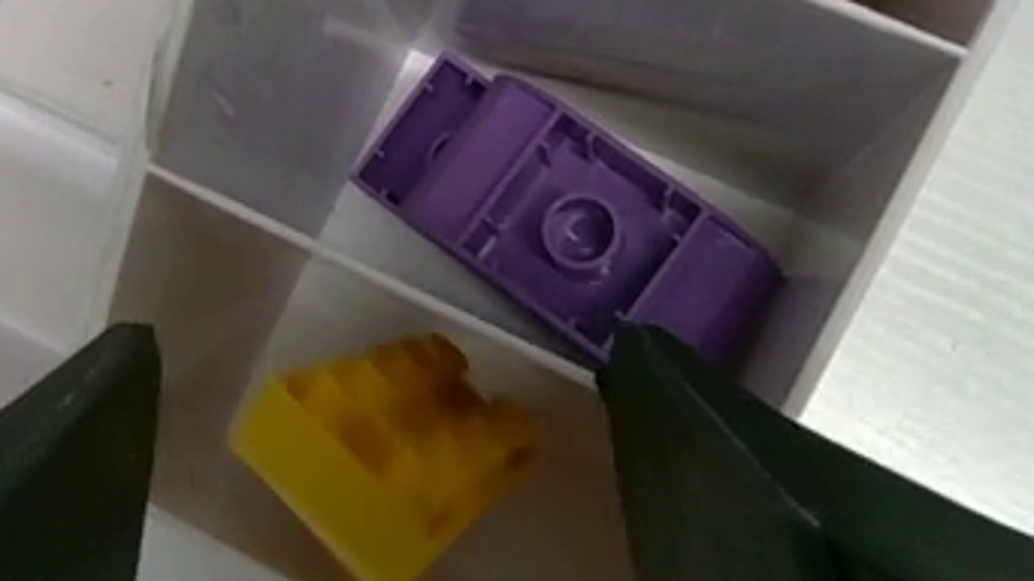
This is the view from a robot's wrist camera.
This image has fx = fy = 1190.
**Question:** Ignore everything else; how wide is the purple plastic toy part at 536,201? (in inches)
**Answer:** 1.2

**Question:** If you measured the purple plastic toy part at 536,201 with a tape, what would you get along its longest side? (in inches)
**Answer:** 3.0

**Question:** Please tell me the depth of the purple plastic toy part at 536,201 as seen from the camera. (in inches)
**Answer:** 8.1

